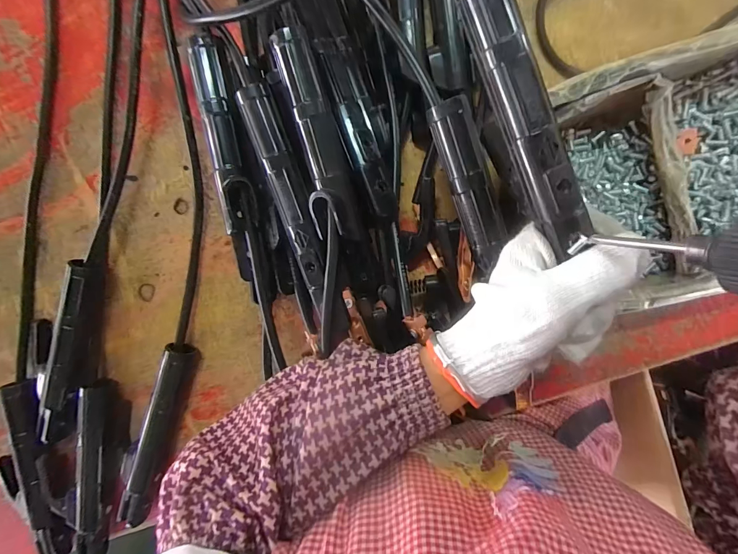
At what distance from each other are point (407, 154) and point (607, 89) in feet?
0.516

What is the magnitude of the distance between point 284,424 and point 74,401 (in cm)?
27.1

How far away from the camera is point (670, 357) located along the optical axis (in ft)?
1.099

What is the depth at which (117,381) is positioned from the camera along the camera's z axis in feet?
1.296

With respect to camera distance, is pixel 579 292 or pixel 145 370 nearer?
pixel 579 292

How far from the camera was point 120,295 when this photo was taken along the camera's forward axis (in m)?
0.385

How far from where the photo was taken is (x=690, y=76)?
0.302 metres

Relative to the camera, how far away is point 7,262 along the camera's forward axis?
399 millimetres

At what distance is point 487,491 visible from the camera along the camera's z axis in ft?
0.753

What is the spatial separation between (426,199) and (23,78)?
1.371 ft

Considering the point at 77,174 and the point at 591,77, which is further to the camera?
the point at 77,174

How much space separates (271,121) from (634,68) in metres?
0.262

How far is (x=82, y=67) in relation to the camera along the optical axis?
36.5 centimetres

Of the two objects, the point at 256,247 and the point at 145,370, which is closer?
the point at 256,247

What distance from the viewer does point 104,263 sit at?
1.244 ft

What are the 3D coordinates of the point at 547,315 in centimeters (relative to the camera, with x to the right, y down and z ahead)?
(9.7, 2.1, 20.4)

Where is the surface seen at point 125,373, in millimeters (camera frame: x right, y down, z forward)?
(-256, 102, 396)

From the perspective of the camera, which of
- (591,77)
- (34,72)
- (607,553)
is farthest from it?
(34,72)

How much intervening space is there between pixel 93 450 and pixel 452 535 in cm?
38.3

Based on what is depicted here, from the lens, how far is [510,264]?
23.8 cm

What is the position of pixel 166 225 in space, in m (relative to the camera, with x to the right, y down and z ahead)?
(-0.204, -0.051, 0.379)

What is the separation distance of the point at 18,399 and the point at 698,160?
0.689 m

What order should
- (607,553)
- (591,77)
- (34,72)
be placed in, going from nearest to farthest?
(607,553) < (591,77) < (34,72)
